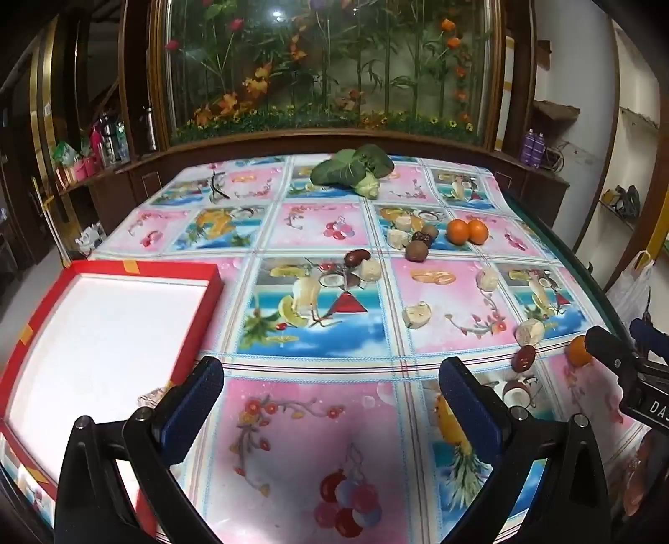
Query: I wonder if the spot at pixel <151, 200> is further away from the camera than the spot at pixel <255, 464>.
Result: yes
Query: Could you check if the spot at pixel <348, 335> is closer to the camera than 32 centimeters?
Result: yes
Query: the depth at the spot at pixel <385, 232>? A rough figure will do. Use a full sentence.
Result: From where the picture was taken, the spot at pixel <385, 232> is about 32 centimeters away.
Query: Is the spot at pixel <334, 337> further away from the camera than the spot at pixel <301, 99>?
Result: no
